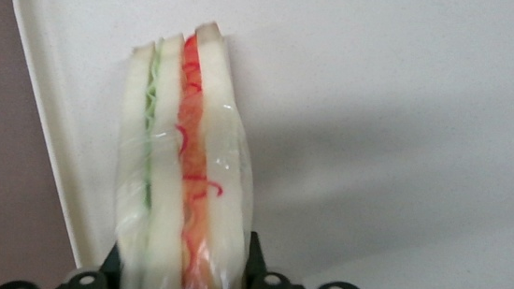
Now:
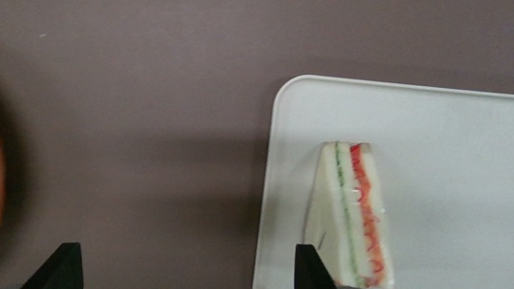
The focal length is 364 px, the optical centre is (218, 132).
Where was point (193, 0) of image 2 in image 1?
out of view
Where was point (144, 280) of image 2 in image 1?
out of view
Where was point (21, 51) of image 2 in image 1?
out of view
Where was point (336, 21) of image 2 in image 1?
out of view
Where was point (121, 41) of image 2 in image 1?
out of view
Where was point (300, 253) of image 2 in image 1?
on the gripper
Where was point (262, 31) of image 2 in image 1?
out of view
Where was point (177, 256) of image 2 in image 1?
out of view
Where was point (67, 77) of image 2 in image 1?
out of view
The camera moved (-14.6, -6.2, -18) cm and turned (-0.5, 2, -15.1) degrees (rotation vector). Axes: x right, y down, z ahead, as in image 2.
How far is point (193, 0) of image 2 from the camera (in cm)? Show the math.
Same point in image 1: out of view, so can't triangulate
Depth: about 36.1 cm
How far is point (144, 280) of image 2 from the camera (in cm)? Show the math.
Same point in image 1: out of view, so can't triangulate
Depth: about 40.3 cm
